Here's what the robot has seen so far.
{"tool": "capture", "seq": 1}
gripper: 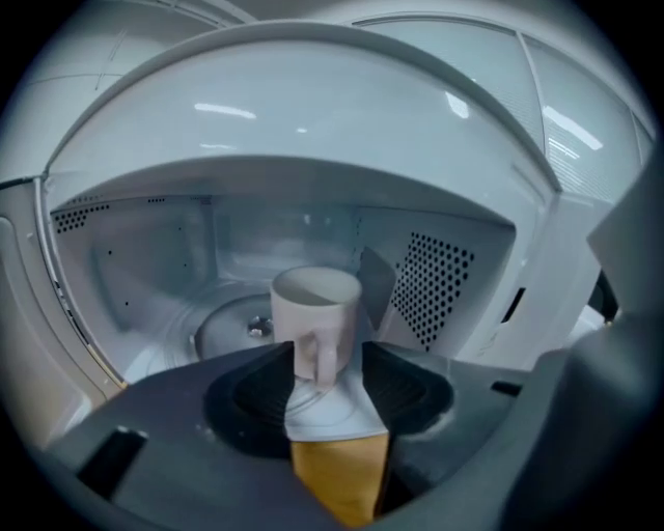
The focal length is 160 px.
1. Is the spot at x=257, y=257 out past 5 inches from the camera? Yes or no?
Yes
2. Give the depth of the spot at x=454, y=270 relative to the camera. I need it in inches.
2.7 inches
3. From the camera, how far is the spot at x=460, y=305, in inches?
2.5 inches
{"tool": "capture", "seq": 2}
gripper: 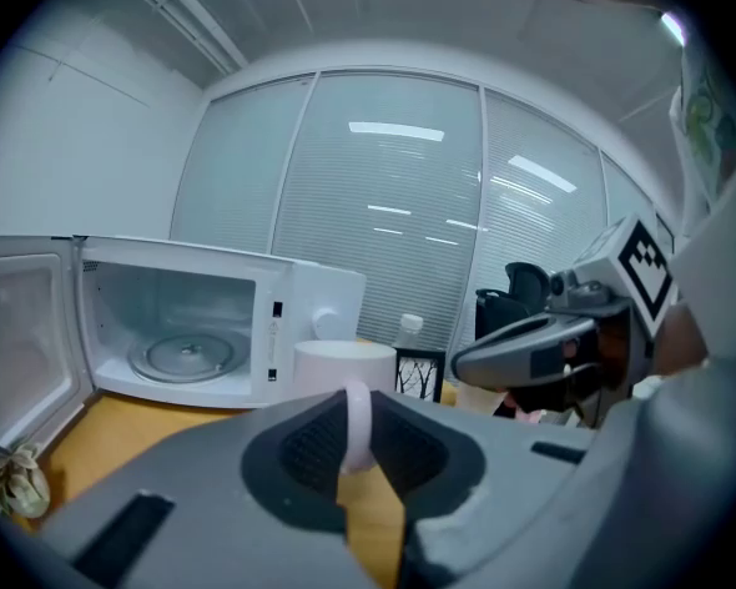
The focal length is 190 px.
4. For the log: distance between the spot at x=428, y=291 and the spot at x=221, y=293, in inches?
34.0 inches
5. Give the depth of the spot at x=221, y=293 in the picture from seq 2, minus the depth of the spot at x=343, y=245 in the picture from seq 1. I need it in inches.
3.9 inches
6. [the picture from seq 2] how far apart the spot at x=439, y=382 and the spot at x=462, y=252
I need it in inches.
30.4 inches
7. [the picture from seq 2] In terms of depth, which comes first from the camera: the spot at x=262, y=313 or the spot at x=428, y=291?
The spot at x=262, y=313
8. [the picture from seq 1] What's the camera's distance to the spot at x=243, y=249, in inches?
11.7 inches
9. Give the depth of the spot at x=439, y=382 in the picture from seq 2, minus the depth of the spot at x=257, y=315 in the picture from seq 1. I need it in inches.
4.0 inches
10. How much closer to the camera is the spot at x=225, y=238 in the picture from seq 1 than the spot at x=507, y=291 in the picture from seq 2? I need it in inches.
23.4 inches
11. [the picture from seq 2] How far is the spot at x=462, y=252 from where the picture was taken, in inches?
35.4 inches
